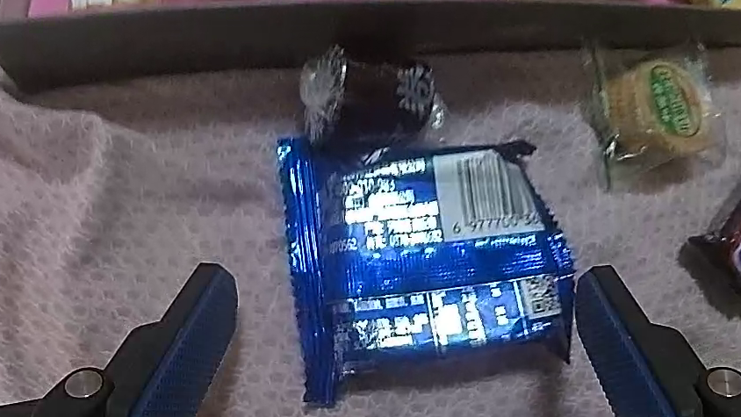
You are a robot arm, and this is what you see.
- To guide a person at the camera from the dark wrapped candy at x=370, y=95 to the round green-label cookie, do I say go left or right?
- Right.
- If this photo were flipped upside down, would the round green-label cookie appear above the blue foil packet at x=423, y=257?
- No.
